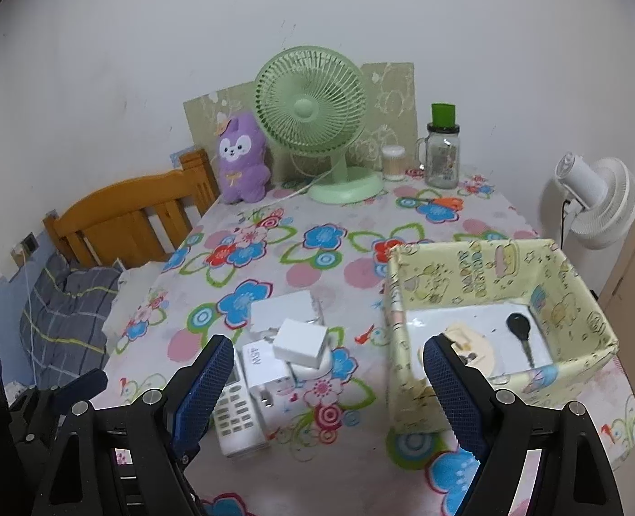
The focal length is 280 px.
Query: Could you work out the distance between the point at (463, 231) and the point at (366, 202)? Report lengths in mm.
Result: Around 211 millimeters, point to point.
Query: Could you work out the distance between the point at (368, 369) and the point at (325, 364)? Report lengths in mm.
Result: Around 47 millimeters, point to point.
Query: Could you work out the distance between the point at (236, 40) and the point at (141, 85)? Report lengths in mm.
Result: Around 310 millimeters, point to point.
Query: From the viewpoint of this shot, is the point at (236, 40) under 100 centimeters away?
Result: yes
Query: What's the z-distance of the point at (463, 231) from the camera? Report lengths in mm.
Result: Close to 432 millimeters.
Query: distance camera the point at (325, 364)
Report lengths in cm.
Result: It's roughly 26.9 centimeters from the lens.
